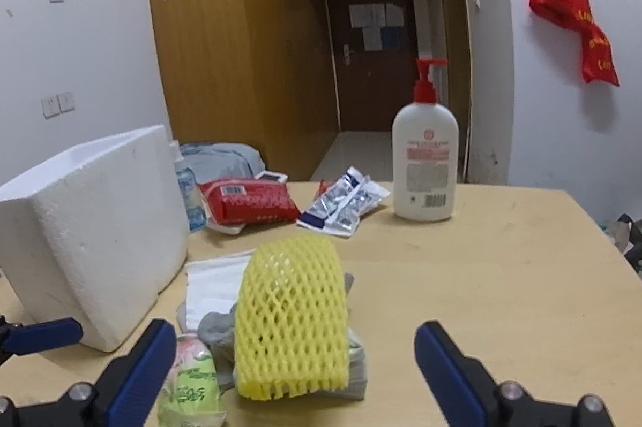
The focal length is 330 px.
Query: To get to the red pack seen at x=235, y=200, must the white foam box seen at x=86, y=234 move right or left in the picture? Return JSON.
Result: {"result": "right"}
Query: Compared to the white foam box seen at x=86, y=234, is the grey cloth seen at x=211, y=159 down or up on screen? Return JSON.
Result: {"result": "up"}
Query: Which way does the grey cloth seen at x=211, y=159 need to move, left or right, to be horizontally centred in the photo? Return JSON.
Result: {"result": "right"}
Query: Against the grey cloth seen at x=211, y=159 as a reference, what is the depth of the red pack relative to the camera? Answer farther or closer. Return JSON.
Result: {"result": "closer"}
Query: would the white foam box seen at x=86, y=234 travel farther from the camera or closer to it on its way to the red pack? Return JSON.
Result: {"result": "farther"}
